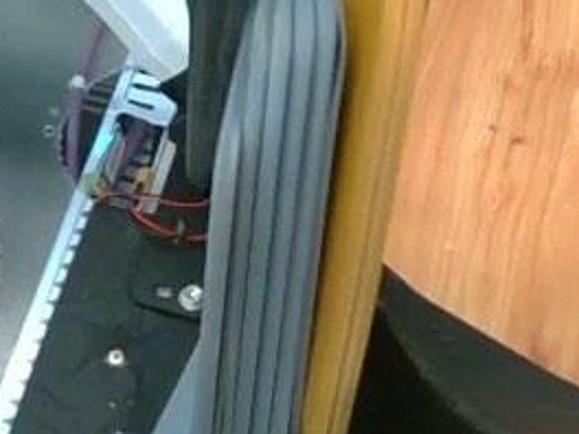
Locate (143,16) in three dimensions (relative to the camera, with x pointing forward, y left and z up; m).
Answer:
(0.399, 0.064, 0.087)

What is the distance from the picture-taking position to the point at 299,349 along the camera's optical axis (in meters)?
0.096

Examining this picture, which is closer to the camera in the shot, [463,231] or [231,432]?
[231,432]

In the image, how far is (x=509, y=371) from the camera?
9.1 cm

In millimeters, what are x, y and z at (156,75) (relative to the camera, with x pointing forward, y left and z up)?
(425, 61, 65)

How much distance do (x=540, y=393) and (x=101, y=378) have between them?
42.5 centimetres

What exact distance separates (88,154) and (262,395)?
1.510 feet

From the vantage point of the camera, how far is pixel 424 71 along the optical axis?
1.892 feet

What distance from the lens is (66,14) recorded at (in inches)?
22.84

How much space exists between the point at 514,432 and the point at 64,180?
0.485 metres

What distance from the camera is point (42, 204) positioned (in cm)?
52.6

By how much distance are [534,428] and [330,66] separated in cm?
3.5

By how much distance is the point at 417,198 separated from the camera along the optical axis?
1.779 feet

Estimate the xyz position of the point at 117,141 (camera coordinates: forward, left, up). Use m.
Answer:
(0.544, 0.101, 0.044)

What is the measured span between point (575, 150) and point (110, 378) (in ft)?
0.956

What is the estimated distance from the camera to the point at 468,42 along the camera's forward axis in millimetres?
587

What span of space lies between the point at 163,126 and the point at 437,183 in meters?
0.160

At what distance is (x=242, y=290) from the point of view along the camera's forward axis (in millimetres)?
94

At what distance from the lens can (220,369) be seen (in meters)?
0.098

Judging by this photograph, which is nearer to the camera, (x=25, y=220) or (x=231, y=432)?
(x=231, y=432)
